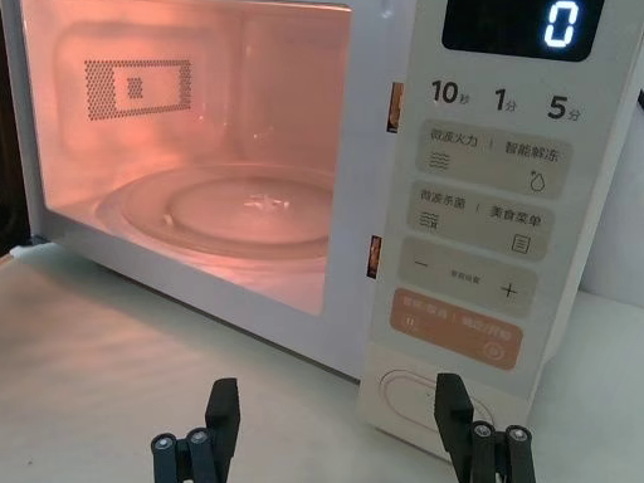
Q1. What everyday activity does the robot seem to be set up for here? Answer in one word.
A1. Heating

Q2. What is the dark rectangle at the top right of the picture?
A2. It is a digital display showing a zero.

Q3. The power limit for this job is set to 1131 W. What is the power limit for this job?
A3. 1131 W

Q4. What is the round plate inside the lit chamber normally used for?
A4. It holds food and rotates it so that it heats evenly.

Q5. Compute the norm of the vector from the digital display located at (522, 20) to the beige keys located at (494, 151). Roughly is fine. Reply in plain English.
A5. About 2 inches apart.

